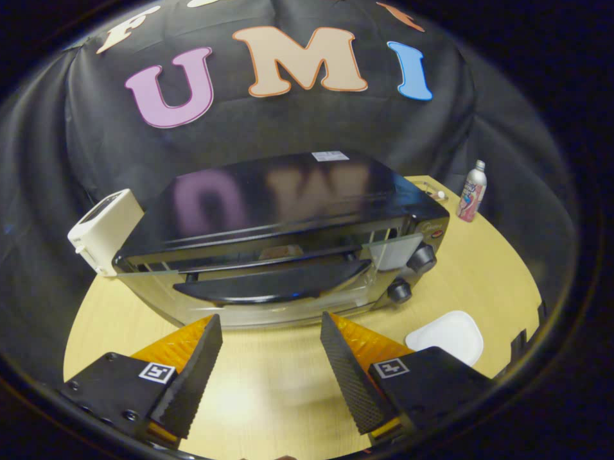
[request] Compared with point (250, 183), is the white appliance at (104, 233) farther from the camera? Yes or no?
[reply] yes
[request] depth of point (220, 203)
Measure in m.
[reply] 0.19 meters
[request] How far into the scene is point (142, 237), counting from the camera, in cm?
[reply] 16 centimeters
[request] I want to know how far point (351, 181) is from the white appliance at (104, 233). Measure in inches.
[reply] 19 inches
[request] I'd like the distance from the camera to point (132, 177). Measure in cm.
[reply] 53 centimeters
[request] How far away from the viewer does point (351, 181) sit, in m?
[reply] 0.21 meters
